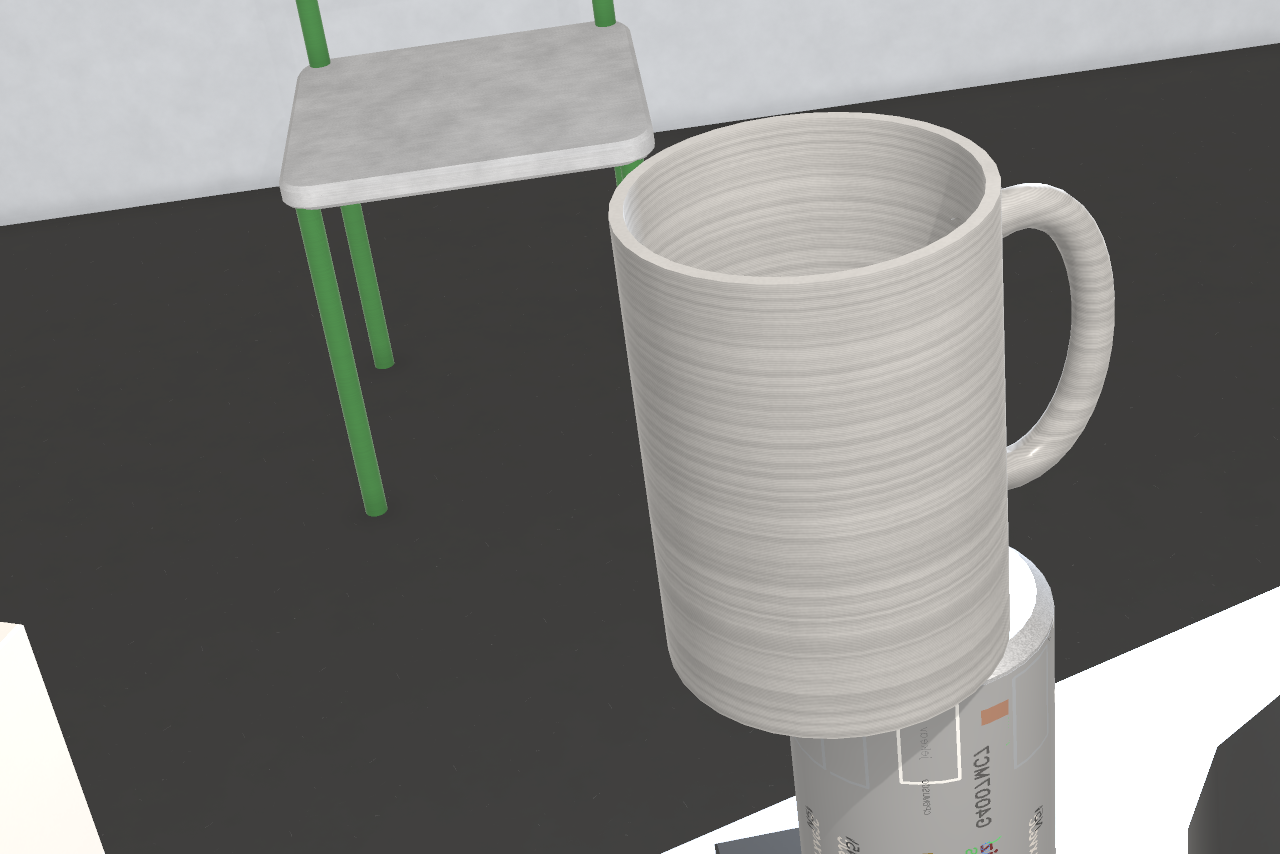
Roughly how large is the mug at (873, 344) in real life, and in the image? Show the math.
True size ≈ 13.5 cm
Endpoints: (841, 112), (926, 720)
Size in the image = √((926 - 841)² + (720 - 112)²) = 614 px
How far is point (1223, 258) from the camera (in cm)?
278.4
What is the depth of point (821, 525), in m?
0.397
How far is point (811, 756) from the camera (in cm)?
47.4
